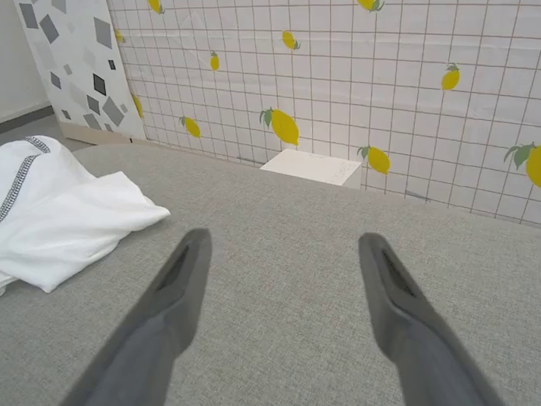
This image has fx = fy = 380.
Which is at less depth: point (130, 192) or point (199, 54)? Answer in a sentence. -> It's point (130, 192).
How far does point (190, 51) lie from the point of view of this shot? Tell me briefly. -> Maybe 1050 millimetres.
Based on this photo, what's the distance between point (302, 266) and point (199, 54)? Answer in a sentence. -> They're about 894 millimetres apart.
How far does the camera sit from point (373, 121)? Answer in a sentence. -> Its depth is about 864 millimetres.
